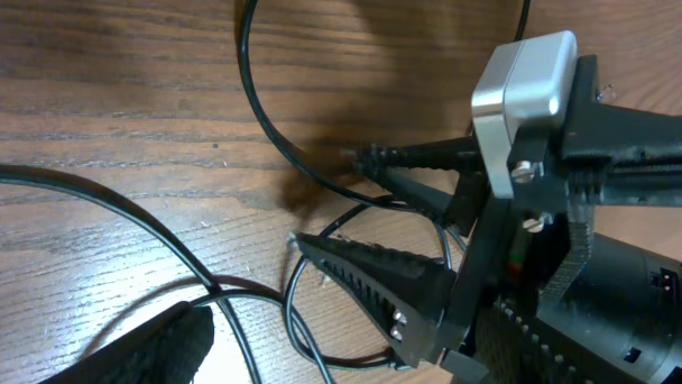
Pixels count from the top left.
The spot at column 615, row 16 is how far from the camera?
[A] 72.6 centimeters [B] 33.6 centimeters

[B]

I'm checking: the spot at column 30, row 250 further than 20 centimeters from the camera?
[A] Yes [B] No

[B]

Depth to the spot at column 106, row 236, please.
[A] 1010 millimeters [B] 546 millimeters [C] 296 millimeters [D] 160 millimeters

[D]

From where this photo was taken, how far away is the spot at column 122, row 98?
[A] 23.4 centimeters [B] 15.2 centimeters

[B]

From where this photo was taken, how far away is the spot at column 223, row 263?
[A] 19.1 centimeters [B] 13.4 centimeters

[A]

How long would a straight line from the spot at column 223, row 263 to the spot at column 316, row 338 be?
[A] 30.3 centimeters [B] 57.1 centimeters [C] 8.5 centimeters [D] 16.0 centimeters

[C]

